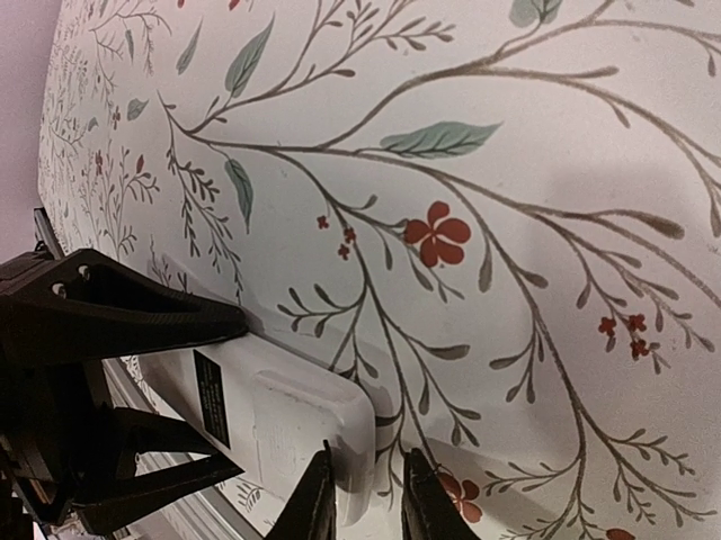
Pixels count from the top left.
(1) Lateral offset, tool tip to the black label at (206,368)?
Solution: 5.5 centimeters left
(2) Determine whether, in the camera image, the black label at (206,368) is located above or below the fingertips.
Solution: Above
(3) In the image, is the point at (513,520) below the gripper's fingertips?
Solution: Yes
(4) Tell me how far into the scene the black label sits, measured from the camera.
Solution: Roughly 12.3 centimeters
